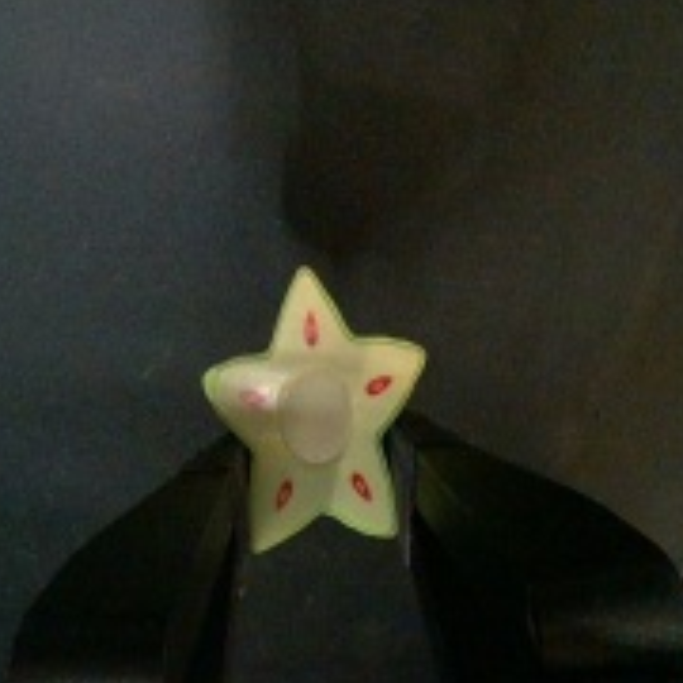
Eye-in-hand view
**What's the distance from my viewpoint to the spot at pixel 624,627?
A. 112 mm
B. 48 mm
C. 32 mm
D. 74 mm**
D

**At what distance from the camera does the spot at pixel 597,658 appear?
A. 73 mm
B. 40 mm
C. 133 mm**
A

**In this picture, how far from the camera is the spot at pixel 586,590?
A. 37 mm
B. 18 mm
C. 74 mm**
C

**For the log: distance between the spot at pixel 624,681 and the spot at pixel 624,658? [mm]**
2 mm

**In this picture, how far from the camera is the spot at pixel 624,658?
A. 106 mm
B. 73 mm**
B

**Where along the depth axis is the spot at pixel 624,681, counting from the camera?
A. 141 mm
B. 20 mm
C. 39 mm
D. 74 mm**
D

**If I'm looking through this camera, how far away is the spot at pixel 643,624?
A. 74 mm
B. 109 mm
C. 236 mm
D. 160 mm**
A

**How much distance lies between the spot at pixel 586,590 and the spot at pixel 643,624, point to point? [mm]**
7 mm

